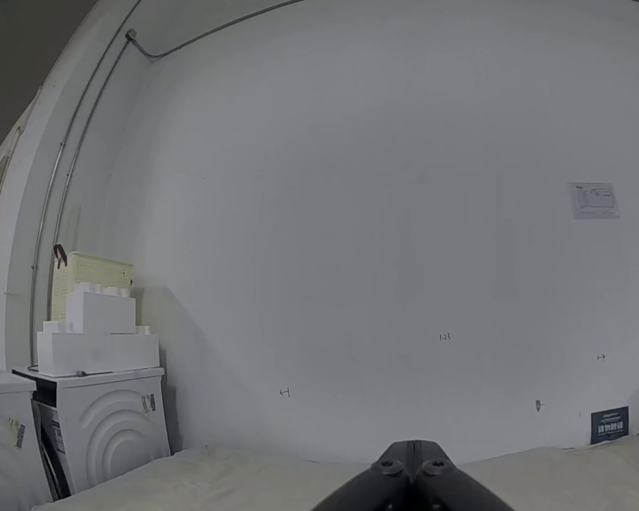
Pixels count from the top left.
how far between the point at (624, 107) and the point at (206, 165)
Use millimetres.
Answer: Approximately 2115 millimetres
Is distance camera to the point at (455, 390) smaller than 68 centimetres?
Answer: No
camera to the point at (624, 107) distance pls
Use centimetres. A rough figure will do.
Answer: Approximately 98 centimetres
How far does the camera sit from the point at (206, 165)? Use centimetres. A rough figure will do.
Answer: Approximately 166 centimetres
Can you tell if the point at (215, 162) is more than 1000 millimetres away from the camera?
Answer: Yes
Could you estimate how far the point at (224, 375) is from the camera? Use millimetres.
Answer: Approximately 1345 millimetres
